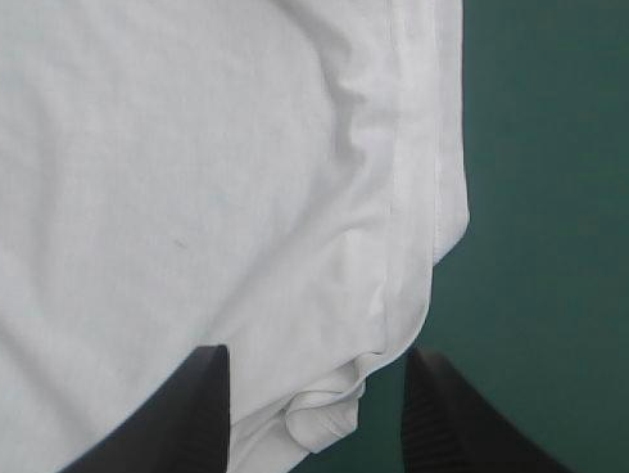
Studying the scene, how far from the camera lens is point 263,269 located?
32.4 centimetres

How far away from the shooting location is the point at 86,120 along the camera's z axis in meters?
0.333

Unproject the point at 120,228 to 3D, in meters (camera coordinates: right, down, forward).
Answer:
(-0.102, -0.004, 0.333)

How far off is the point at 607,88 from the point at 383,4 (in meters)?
0.124

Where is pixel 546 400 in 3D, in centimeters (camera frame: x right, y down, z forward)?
(11.5, 8.1, 31.9)

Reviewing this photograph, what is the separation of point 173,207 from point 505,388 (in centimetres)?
19.2

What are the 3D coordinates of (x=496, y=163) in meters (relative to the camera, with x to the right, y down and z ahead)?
(0.094, -0.038, 0.330)

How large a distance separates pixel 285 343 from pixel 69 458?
0.122 m

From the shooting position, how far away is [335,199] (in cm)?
32.8

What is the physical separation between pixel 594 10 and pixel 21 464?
373mm

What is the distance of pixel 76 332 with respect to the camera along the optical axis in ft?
1.070

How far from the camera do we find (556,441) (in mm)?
317

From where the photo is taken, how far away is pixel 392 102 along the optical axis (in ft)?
1.096

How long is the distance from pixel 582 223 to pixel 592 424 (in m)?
0.100

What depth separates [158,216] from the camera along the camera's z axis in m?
0.332

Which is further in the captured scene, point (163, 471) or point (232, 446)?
point (232, 446)

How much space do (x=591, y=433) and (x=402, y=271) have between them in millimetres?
120

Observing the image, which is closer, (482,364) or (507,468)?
(507,468)

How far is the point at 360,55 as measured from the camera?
336 mm

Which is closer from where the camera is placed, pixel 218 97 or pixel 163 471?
pixel 163 471

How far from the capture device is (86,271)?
0.330 metres
